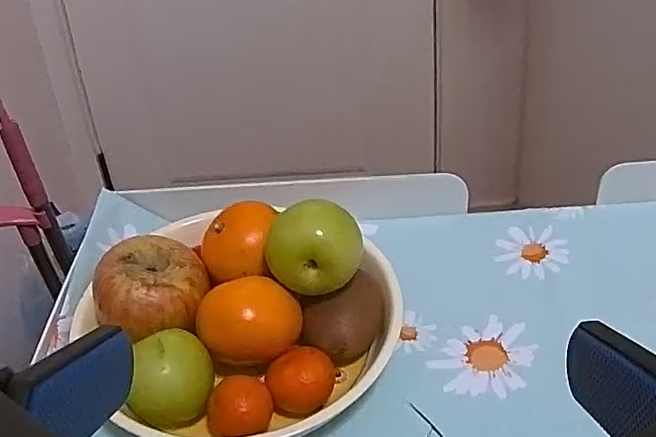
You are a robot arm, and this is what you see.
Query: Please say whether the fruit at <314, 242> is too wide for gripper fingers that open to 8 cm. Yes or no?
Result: no
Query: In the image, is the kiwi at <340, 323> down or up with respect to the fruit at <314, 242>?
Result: down
